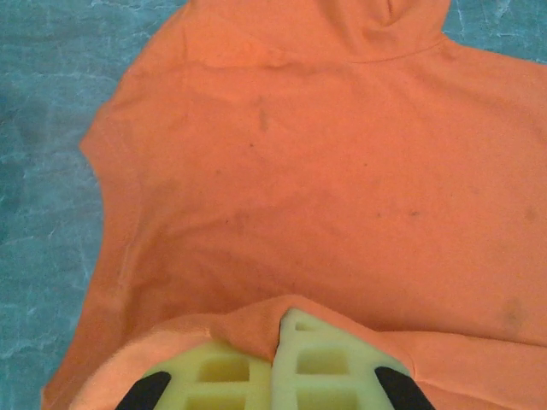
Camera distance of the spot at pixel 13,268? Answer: 227 mm.
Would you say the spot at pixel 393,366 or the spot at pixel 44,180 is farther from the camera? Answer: The spot at pixel 44,180.
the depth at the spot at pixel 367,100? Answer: 264 mm.
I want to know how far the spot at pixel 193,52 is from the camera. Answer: 250 mm.
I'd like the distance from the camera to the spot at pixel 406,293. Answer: 259 mm.
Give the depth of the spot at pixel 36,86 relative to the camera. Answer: 235 mm.
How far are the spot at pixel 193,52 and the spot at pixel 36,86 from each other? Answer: 113 mm.
